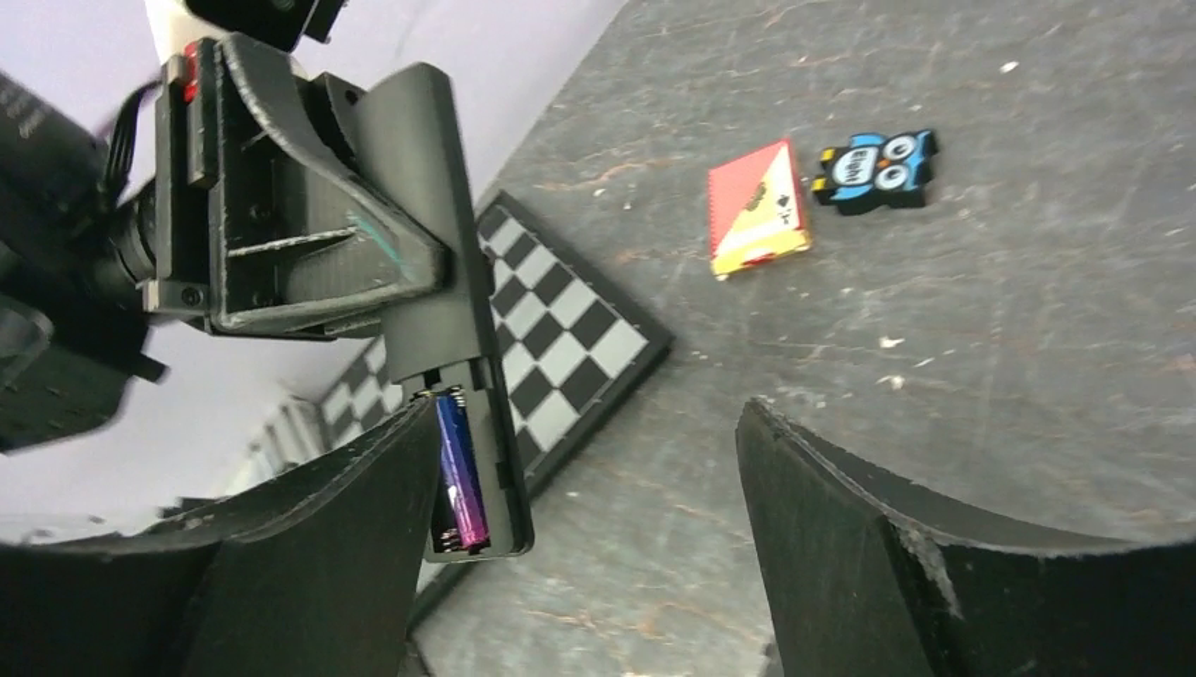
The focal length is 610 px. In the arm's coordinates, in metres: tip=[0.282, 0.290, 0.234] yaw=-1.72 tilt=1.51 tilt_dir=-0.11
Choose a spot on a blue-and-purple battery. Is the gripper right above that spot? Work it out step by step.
Blue-and-purple battery: pixel (459, 466)
Spot straight below the gripper: (841, 589)
Gap right in the picture ≈ -0.043 m
Gap up in the picture ≈ -0.005 m, ignoring height (the point only appears above the landing spot because of the viewpoint)
Picture right, in the arm's axes = (cos(yaw), sin(yaw)) = (cos(-1.72), sin(-1.72)) = (-0.149, -0.989)
Picture up, in the arm's axes = (-sin(yaw), cos(yaw)) = (0.989, -0.149)
Move = gap right × picture right + gap up × picture up = -0.043 × (-0.149, -0.989) + (-0.005) × (0.989, -0.149) = (0.001, 0.043) m
New position = tip + move = (0.282, 0.290) + (0.001, 0.043) = (0.283, 0.333) m
Length of the move = √(0.001² + 0.043²) = 0.043 m
Lined up (within 0.02 m)? 0.043 ≥ 0.02, so no
